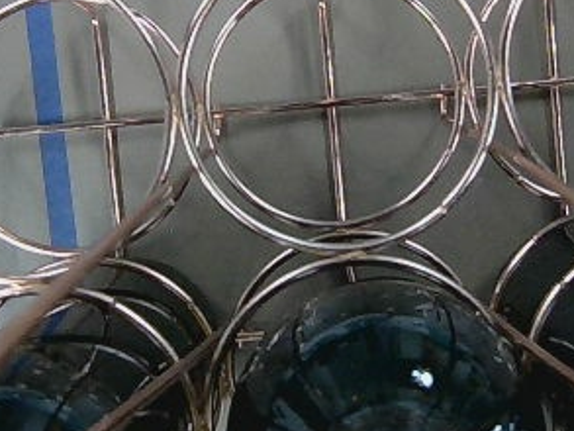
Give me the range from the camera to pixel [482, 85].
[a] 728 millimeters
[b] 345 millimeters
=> b
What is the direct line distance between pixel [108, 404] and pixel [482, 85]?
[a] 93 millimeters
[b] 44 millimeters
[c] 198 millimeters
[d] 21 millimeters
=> c
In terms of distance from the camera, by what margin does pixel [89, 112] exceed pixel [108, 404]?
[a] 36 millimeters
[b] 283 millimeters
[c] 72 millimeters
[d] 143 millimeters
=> d
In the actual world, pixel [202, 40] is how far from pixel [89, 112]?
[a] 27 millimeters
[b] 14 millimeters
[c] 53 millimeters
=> c
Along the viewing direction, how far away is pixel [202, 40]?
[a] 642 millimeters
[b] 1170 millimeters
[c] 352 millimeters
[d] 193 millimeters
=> c
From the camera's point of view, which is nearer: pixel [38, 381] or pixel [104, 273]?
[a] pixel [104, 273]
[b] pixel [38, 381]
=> b
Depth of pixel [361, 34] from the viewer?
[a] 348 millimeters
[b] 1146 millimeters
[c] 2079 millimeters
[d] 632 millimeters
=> a
